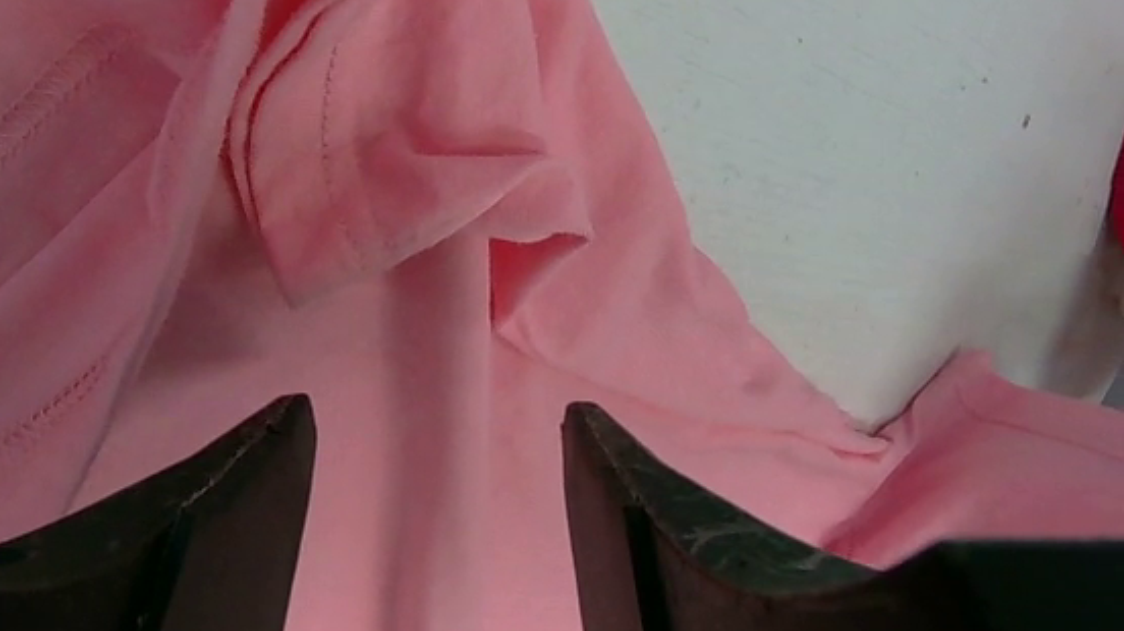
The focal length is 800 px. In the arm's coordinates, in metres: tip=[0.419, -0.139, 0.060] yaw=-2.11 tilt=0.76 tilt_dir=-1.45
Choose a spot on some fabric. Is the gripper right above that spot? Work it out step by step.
Fabric: pixel (330, 151)
Where the gripper would land: (333, 341)
Gap right in the picture ≈ -0.003 m
Gap up in the picture ≈ 0.045 m
Picture right, in the arm's axes = (cos(yaw), sin(yaw)) = (cos(-2.11), sin(-2.11)) = (-0.513, -0.858)
Picture up, in the arm's axes = (-sin(yaw), cos(yaw)) = (0.858, -0.513)
Move = gap right × picture right + gap up × picture up = -0.003 × (-0.513, -0.858) + 0.045 × (0.858, -0.513) = (0.040, -0.021) m
Goal = tip + move = (0.419, -0.139) + (0.040, -0.021) = (0.459, -0.160) m
Length of the move = √(0.040² + (-0.021)²) = 0.045 m
Lined up (within 0.02 m)? 0.045 ≥ 0.02, so no
